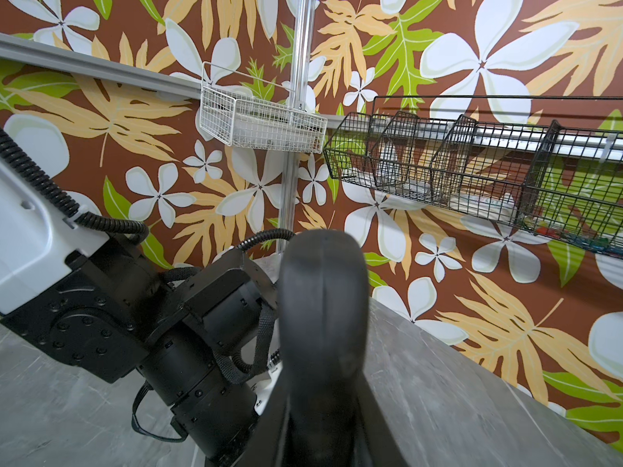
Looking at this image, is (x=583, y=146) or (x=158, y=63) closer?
(x=583, y=146)

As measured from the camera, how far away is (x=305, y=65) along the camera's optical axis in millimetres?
744

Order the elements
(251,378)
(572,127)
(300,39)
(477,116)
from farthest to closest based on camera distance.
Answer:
(300,39) → (477,116) → (572,127) → (251,378)

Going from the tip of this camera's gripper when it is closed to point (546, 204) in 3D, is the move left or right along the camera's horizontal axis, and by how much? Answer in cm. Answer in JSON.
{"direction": "right", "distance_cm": 37.4}

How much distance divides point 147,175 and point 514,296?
30.47 inches

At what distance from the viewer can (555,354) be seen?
17.07 inches

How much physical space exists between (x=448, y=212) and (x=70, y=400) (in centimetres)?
67.0

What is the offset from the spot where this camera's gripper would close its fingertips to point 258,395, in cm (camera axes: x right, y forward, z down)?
(-5.3, 15.5, 9.3)

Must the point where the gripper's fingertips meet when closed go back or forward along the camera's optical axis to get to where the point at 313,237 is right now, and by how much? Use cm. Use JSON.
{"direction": "back", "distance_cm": 3.6}

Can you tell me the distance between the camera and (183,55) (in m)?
0.56

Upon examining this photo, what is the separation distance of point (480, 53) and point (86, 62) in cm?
67.2

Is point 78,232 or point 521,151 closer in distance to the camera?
point 78,232

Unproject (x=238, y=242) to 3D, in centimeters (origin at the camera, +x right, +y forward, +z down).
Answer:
(-22.1, 80.6, 2.5)

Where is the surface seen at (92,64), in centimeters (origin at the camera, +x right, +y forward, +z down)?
(-37.4, 45.7, -27.0)

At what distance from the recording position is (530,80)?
405 mm

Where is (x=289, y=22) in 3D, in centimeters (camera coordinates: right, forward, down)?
(-5.7, 70.7, -53.0)

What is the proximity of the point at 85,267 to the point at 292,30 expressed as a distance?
0.77 meters

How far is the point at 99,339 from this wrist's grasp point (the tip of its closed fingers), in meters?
0.17

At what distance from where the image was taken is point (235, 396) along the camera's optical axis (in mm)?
232

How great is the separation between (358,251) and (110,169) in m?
0.65

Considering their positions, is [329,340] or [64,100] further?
[64,100]

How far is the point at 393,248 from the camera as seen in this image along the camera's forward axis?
0.63 metres

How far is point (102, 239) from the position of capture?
7.87 inches

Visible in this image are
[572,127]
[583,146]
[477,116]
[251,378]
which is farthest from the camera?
[477,116]

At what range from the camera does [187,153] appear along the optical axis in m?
0.63

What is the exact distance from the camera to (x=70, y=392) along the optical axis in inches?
14.33

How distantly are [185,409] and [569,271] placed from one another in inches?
21.86
